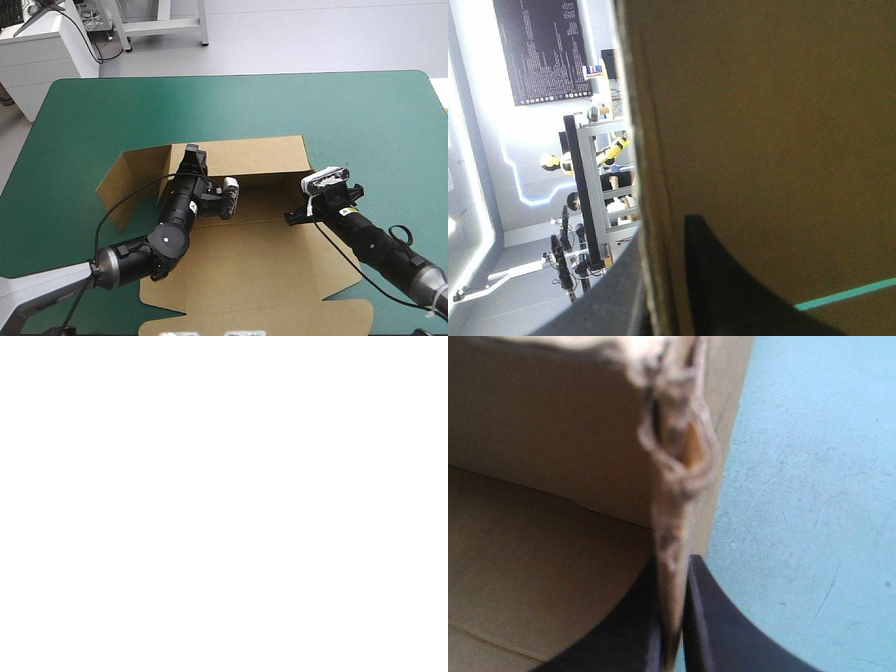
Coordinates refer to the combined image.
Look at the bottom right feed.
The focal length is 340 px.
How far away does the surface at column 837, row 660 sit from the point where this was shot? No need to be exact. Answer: around 8 inches
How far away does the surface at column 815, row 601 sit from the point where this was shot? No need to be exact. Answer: around 9 inches
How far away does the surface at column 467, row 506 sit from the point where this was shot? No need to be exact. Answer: around 10 inches
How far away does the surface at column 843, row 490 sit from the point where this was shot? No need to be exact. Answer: around 11 inches
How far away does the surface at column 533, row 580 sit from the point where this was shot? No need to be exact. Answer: around 8 inches
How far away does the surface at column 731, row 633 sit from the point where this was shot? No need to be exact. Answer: around 3 inches
